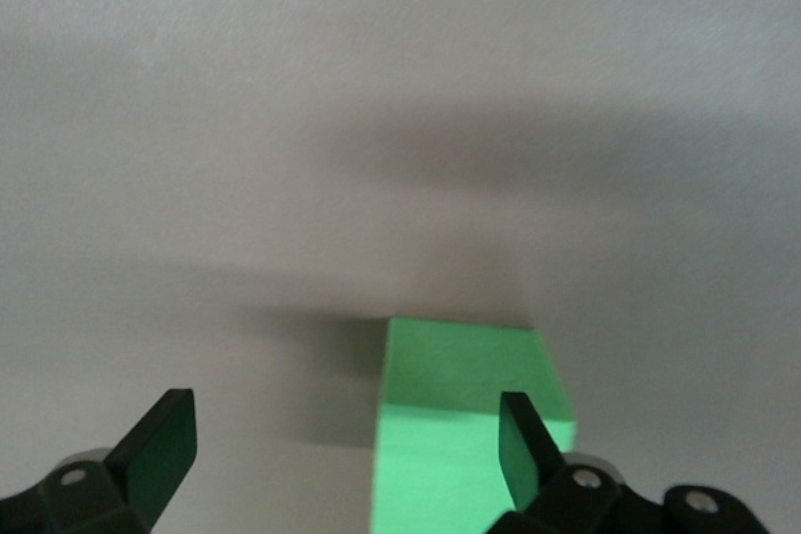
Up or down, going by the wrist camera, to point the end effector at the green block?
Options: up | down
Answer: down
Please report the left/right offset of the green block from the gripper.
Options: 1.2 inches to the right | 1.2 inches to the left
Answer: 1.2 inches to the right
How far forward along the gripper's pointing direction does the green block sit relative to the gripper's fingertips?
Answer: 0.2 inches
